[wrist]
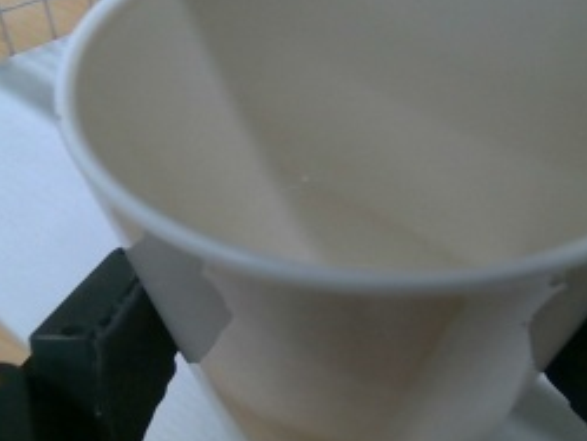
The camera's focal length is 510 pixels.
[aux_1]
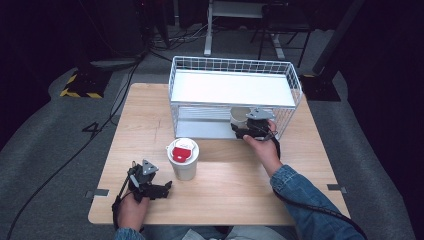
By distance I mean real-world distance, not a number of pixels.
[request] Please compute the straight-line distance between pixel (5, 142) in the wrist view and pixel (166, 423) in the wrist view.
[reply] About 14 cm.
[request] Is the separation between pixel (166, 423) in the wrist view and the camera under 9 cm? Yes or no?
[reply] No.
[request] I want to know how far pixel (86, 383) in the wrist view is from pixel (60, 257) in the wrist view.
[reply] About 13 cm.
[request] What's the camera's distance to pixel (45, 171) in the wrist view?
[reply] About 21 cm.
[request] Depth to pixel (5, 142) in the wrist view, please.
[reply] About 22 cm.
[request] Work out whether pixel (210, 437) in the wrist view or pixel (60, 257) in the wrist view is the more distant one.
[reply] Pixel (60, 257) in the wrist view.
